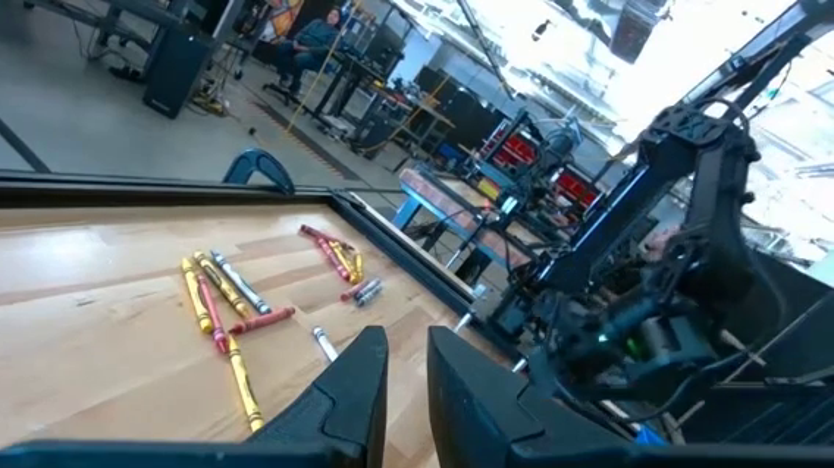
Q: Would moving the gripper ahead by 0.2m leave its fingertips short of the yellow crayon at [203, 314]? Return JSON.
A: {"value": true}
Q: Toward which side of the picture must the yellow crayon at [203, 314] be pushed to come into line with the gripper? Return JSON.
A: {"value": "right"}
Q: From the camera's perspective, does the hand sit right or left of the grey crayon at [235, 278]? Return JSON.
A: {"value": "right"}
